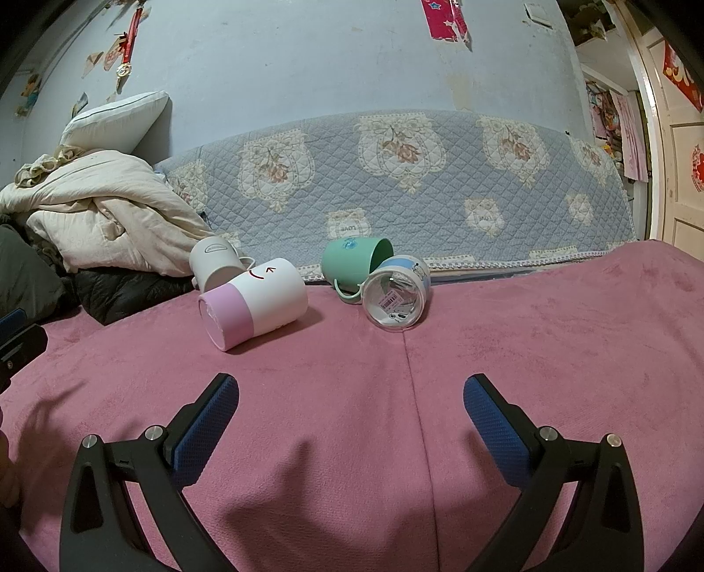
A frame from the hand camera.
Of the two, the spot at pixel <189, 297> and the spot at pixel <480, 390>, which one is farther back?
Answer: the spot at pixel <189, 297>
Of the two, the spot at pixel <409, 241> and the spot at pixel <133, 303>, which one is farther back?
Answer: the spot at pixel <409, 241>
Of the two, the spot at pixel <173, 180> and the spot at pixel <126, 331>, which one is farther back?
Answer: the spot at pixel <173, 180>
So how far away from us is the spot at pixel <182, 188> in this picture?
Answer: about 59.2 cm
